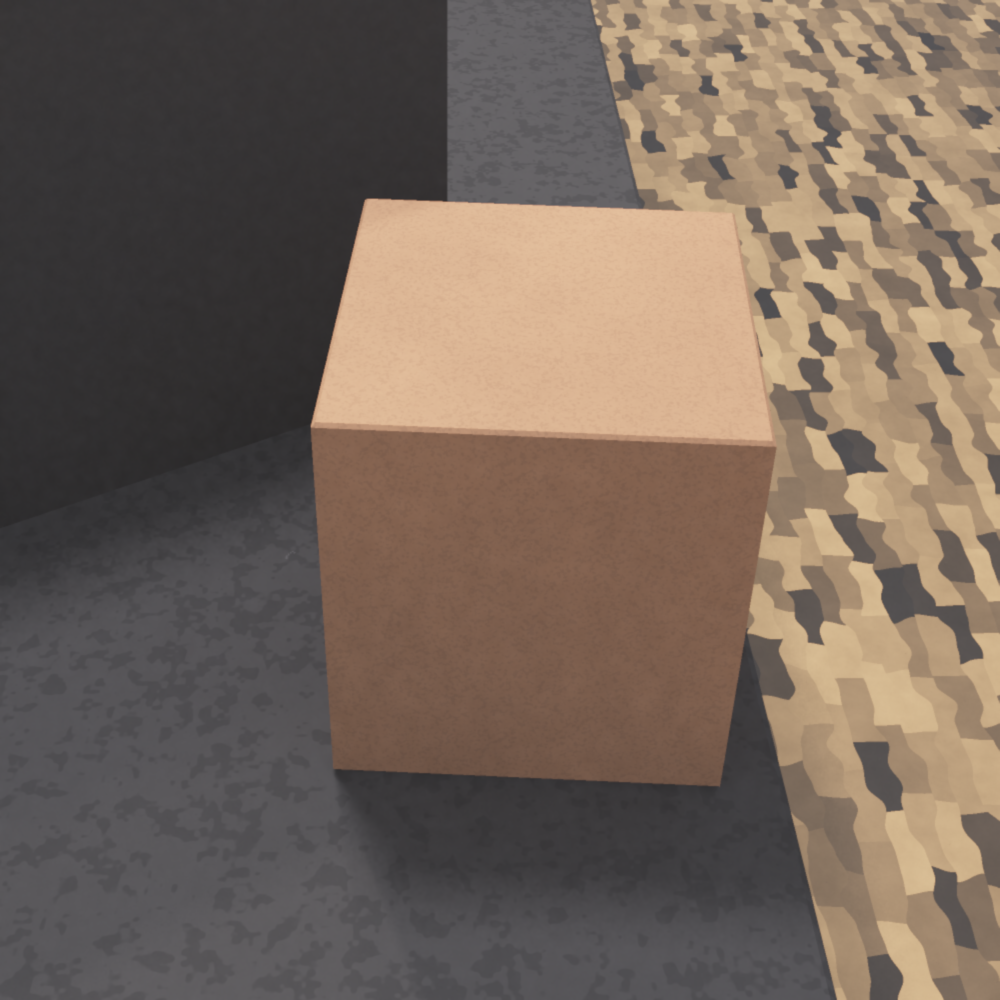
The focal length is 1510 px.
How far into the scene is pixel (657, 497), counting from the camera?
30.1 cm
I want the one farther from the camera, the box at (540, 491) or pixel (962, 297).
pixel (962, 297)
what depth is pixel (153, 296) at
41.0 cm
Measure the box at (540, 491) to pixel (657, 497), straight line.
2.3 cm
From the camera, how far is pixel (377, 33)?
40.5 cm
